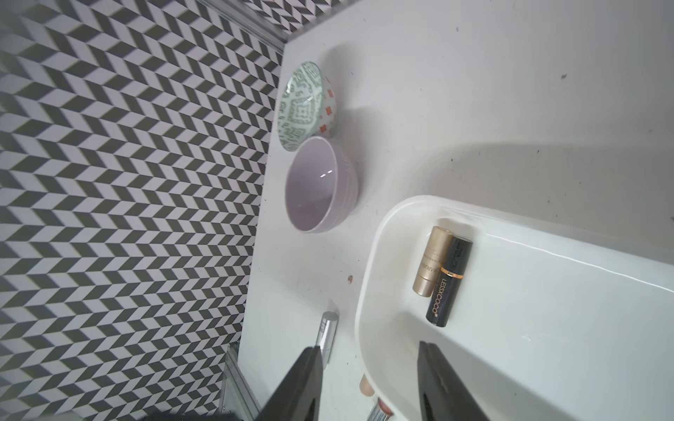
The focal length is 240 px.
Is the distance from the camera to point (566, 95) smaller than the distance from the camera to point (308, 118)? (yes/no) Yes.
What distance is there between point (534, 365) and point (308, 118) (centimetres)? 38.6 centimeters.
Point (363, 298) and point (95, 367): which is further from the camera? Point (95, 367).
